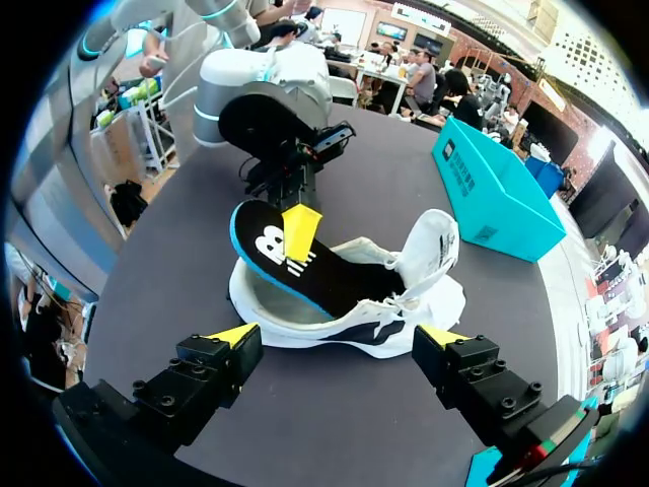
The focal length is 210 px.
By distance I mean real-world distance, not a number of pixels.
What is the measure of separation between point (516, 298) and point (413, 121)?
5.950ft

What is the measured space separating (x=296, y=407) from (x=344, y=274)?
0.167 metres

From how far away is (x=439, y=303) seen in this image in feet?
0.702

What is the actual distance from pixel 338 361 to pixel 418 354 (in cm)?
16.1

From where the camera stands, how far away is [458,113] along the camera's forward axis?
1.275 meters

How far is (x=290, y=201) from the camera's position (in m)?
0.158

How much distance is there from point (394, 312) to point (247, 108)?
0.218 meters

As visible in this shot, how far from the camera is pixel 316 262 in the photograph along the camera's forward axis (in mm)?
171

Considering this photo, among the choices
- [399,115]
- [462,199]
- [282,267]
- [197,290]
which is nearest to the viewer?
[282,267]

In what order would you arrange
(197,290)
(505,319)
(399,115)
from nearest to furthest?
(197,290) < (505,319) < (399,115)

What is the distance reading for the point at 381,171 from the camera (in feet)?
1.505

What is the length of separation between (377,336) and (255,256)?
0.144 metres

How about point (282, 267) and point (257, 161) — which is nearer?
point (282, 267)

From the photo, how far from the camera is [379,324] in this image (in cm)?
18.8

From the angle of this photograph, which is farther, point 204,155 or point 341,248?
point 204,155

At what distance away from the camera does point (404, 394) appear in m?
0.218

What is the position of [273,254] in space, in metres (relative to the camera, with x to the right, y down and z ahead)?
(-0.045, 0.003, 0.141)

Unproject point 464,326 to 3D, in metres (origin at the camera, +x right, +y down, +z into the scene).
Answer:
(0.202, 0.123, 0.283)

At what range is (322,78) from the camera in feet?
0.679

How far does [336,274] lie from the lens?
0.182 metres

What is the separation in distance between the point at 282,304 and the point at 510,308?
424 mm

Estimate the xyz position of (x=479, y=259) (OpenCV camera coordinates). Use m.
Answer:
(0.286, 0.020, 0.369)

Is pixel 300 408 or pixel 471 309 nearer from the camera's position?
pixel 300 408
